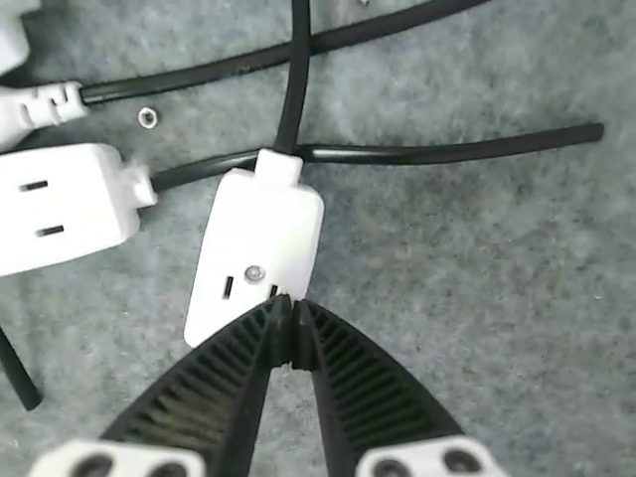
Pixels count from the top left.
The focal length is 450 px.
Distance of the small screw near column 146, row 117 relative to the white outlet socket near column 258, row 254? No need to be exact.
approx. 54 mm
From the camera, how far is the small screw near column 146, row 117? No need to be exact.
approx. 133 mm
Kindly provide the distance between the spot at pixel column 573, row 204 and the spot at pixel column 108, row 89. No need to be exact.
approx. 142 mm
Does the gap between the lens and the white outlet socket near column 258, row 254 exceed 210 mm? Yes or no?
no
How long would a straight line from the spot at pixel column 180, row 210 to the spot at pixel column 71, row 278 be? No need to be exact.
approx. 42 mm
The spot at pixel column 57, row 152 — depth? No need to be exact.
approx. 119 mm
The spot at pixel column 304, row 57: less than 79 mm from camera? Yes or no?
no
Is the spot at pixel column 573, row 204 more distant from the camera than 300 mm? Yes or no?
no
